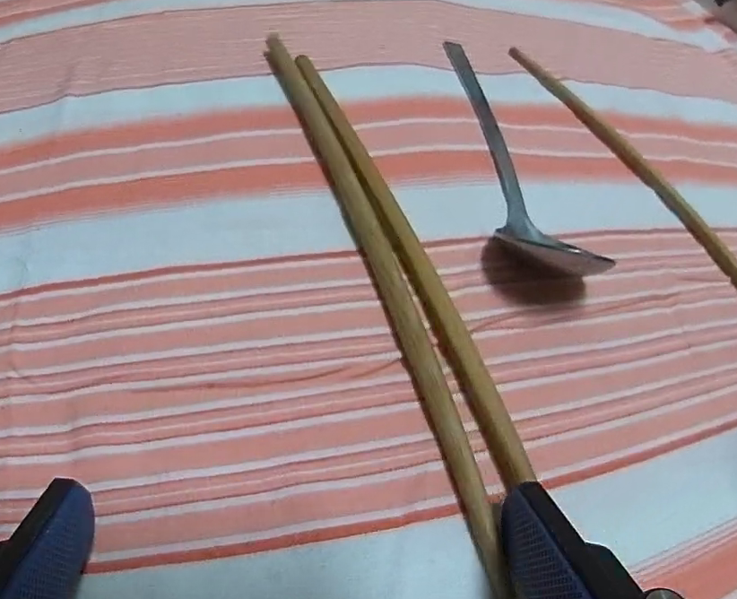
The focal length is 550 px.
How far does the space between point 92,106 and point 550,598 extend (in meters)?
0.23

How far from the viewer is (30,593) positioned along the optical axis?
71mm

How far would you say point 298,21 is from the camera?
261 millimetres

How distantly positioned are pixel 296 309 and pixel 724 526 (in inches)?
5.43

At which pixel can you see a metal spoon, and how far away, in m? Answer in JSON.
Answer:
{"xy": [545, 259], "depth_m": 0.156}

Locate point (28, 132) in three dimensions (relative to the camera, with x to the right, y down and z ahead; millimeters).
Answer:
(-133, -70, 184)

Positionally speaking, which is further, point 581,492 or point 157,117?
point 157,117

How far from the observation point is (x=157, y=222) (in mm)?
161

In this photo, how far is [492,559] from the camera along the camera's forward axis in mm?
112

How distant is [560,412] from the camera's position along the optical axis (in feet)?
0.46

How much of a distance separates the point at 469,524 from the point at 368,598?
0.03 metres

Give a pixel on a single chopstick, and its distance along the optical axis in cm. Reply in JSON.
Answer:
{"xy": [652, 178], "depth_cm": 22.0}

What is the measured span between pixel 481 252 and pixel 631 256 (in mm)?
61

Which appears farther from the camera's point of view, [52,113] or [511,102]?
[511,102]

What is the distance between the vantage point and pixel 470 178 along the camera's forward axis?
19.5 centimetres

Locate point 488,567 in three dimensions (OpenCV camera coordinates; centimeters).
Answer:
(2.8, 5.8, 11.1)

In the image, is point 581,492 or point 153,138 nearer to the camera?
point 581,492

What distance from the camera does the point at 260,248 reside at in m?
0.16

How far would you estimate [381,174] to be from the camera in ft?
0.62
